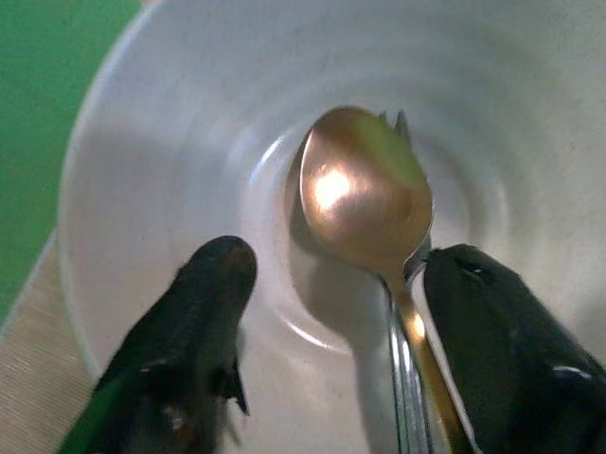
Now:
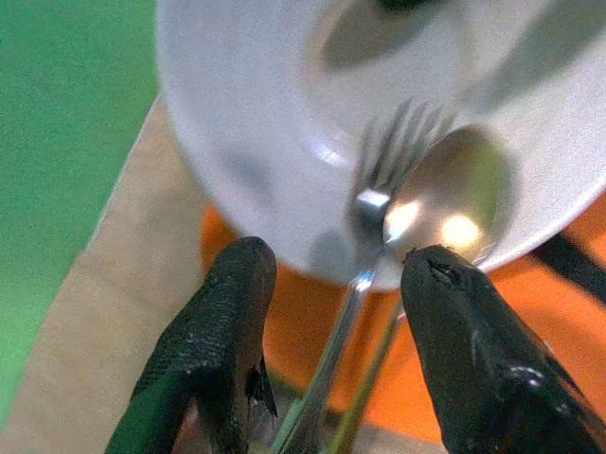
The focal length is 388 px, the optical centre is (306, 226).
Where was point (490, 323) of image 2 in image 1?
on the gripper
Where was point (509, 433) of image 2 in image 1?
on the gripper
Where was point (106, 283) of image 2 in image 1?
out of view
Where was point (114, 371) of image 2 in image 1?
out of view
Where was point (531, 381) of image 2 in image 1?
on the gripper
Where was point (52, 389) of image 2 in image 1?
out of view
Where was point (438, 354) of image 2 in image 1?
on the gripper
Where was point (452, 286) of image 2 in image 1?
on the gripper
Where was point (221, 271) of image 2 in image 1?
on the gripper
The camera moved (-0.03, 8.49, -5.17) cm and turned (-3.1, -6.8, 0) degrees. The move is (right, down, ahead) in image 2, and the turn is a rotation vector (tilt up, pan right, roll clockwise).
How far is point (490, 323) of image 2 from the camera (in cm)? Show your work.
Same point in image 1: it moves with the camera, so can't triangulate
Depth ~ 6.5 cm
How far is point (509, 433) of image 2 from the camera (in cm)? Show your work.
Same point in image 1: it moves with the camera, so can't triangulate
Depth ~ 6.0 cm
